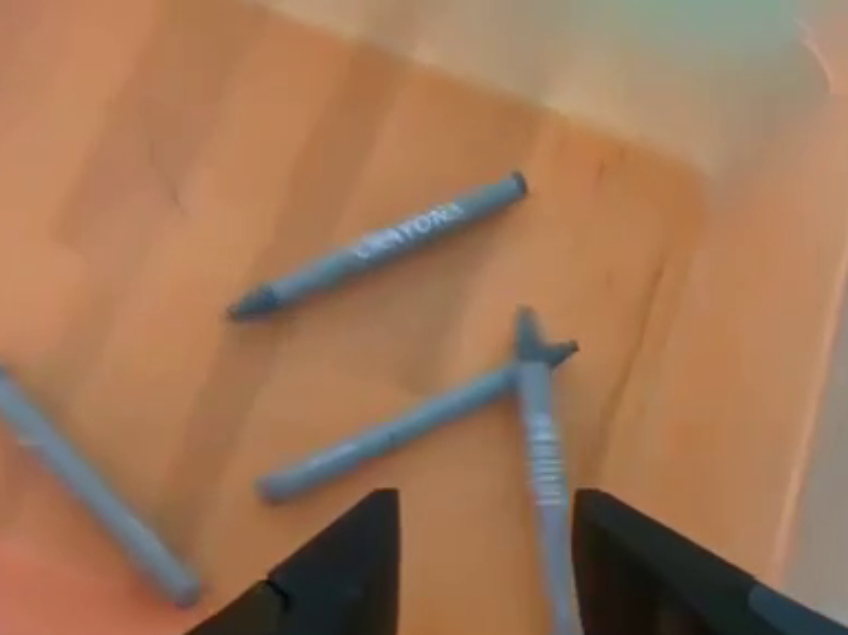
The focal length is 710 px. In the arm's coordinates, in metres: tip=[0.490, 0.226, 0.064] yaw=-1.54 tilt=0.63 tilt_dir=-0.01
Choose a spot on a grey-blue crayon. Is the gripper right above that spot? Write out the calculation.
Grey-blue crayon: pixel (392, 242)
Where the gripper would land: (469, 557)
Error right in the image ≈ -0.019 m
Error up in the image ≈ 0.082 m
Image right, in the arm's axes = (cos(yaw), sin(yaw)) = (cos(-1.54), sin(-1.54)) = (0.031, -1.000)
Image up, in the arm's axes = (-sin(yaw), cos(yaw)) = (1.000, 0.031)
Move = error right × image right + error up × image up = -0.019 × (0.031, -1.000) + 0.082 × (1.000, 0.031) = (0.081, 0.022) m
New position = tip + move = (0.490, 0.226) + (0.081, 0.022) = (0.571, 0.248) m
Length of the move = √(0.081² + 0.022²) = 0.084 m
Lined up (within 0.02 m)? 0.084 ≥ 0.02, so no
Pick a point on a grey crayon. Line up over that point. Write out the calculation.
Grey crayon: pixel (532, 365)
Where the gripper would land: (469, 557)
Error right in the image ≈ 0.018 m
Error up in the image ≈ 0.048 m
Image right, in the arm's axes = (cos(yaw), sin(yaw)) = (cos(-1.54), sin(-1.54)) = (0.031, -1.000)
Image up, in the arm's axes = (-sin(yaw), cos(yaw)) = (1.000, 0.031)
Move = error right × image right + error up × image up = 0.018 × (0.031, -1.000) + 0.048 × (1.000, 0.031) = (0.049, -0.017) m
New position = tip + move = (0.490, 0.226) + (0.049, -0.017) = (0.539, 0.209) m
Length of the move = √(0.049² + (-0.017)²) = 0.052 m
Lined up to begin with (within 0.02 m)? 0.052 ≥ 0.02, so no
